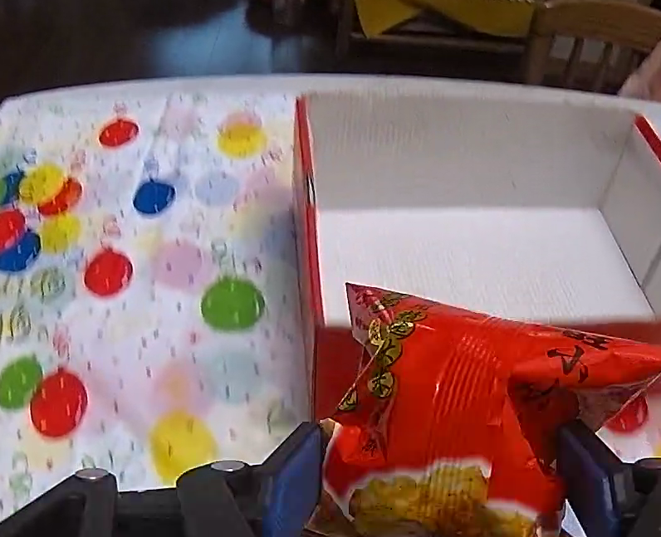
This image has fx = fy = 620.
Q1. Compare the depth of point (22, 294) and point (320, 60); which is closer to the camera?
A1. point (22, 294)

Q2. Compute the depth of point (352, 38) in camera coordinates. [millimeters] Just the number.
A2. 2060

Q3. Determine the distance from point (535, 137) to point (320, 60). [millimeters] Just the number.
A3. 1834

